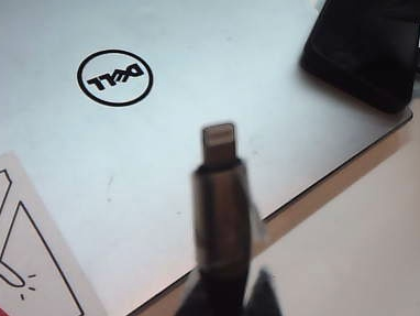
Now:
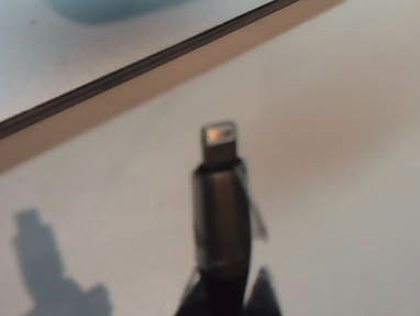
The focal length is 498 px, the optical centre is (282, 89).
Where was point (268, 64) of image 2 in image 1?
[337, 217]
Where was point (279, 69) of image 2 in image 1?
[346, 221]
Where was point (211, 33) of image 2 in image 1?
[293, 201]
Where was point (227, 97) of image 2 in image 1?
[309, 248]
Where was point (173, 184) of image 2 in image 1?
out of view
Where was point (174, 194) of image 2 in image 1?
out of view
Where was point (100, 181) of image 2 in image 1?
out of view
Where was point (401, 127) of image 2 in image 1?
out of view
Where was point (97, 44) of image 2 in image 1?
hidden
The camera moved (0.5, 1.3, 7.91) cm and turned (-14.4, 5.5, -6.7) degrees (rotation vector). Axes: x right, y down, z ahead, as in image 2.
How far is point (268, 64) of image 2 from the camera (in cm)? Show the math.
Same point in image 1: (337, 217)
Lens distortion: small
Without the rotation = (337, 217) rotated by (14.4, -5.5, 6.7) degrees = (280, 92)
Shift in y = 92 - 64 = 28 px
Pixels from centre = 92 - 89 = 3 px
Depth = (focal length · move down - pixels from centre · move ahead) / shift = (498 · 1.3 - 3 · 7.91) / 28 = (647.4 - 23.73) / 28 = 623.67 / 28 = 22.3 cm
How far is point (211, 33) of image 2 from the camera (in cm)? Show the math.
Same point in image 1: (293, 201)
Lens distortion: small
Without the rotation = (293, 201) rotated by (14.4, -5.5, 6.7) degrees = (240, 72)
Shift in y = 72 - 33 = 39 px
Pixels from centre = 72 - 89 = -17 px
Depth = (focal length · move down - pixels from centre · move ahead) / shift = (498 · 1.3 - (-17) · 7.91) / 39 = (647.4 - (-134.47)) / 39 = 781.87 / 39 = 20.0 cm
